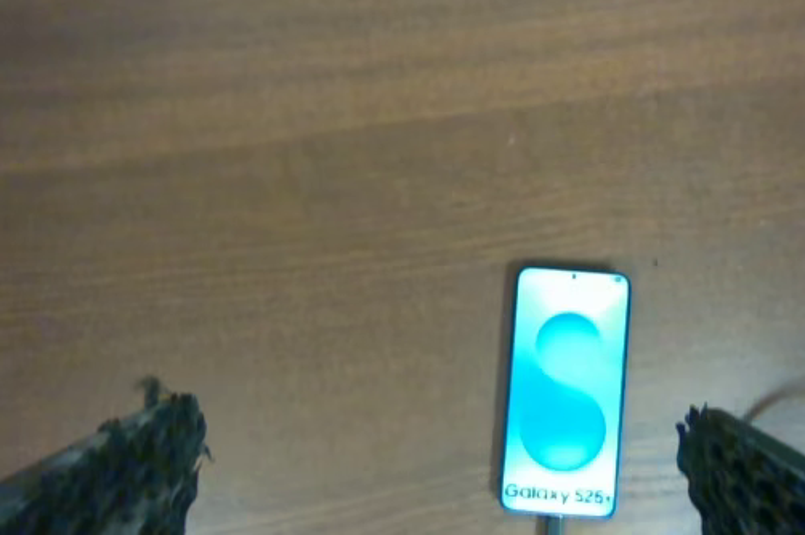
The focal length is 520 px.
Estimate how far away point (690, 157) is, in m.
0.358
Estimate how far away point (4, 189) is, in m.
0.343
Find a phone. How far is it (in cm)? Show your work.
Location: (571, 313)
Endpoints: (509, 388), (623, 396)
Size in the image = √((623 - 509)² + (396 - 388)²) = 114 px
True size ≈ 7.5 cm
Distance from the camera = focal length · true size / size in the image = 520 · 7.5 / 114 = 34.2 cm
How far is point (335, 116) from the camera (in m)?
0.353
